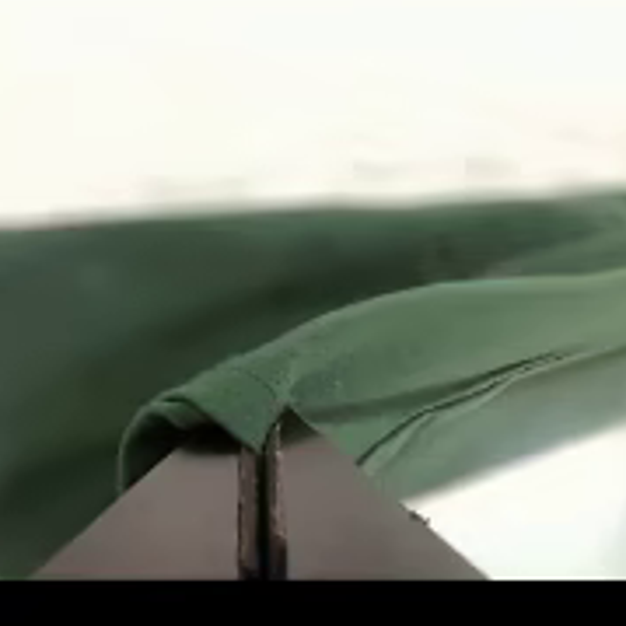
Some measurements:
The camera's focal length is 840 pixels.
Estimate the camera's range to the surface at (375,26).
=> Around 29.8 cm.
For this image, is the camera closer to the surface at (120,40) or not, when compared with the surface at (596,36)? (yes/no)
=> Yes.
Would you say the surface at (368,187) lies more than 10 cm from where the camera is? (yes/no)
=> Yes.
The surface at (127,211) — depth?
=> Around 23.5 cm.
What's the camera's distance to the surface at (599,134)?
=> Around 43.2 cm.
Give the depth of the surface at (323,78) relative to the camera.
=> Around 28.3 cm.
From the surface at (599,134), how far is the surface at (368,187)?
=> Around 18.0 cm.
